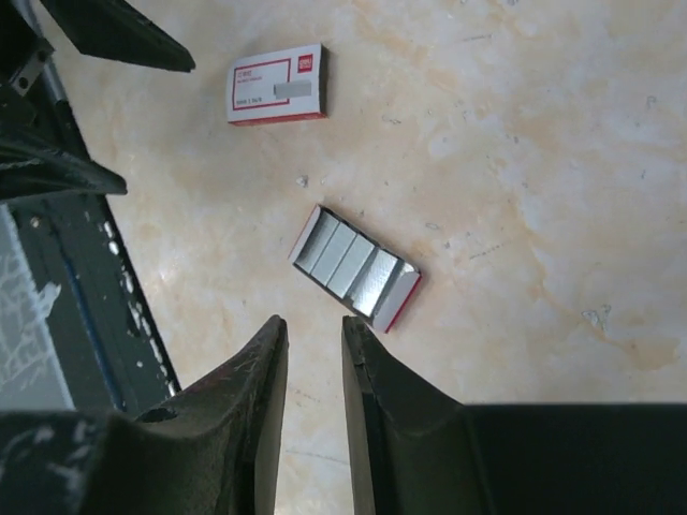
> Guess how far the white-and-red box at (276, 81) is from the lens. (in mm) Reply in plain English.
Maybe 274 mm.
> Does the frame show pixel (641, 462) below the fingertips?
Yes.
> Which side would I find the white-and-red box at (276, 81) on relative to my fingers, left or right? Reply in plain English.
Left, that's it.
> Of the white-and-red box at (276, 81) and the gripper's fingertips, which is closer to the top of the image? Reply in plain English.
The white-and-red box at (276, 81) is closer to the top edge than the gripper's fingertips.
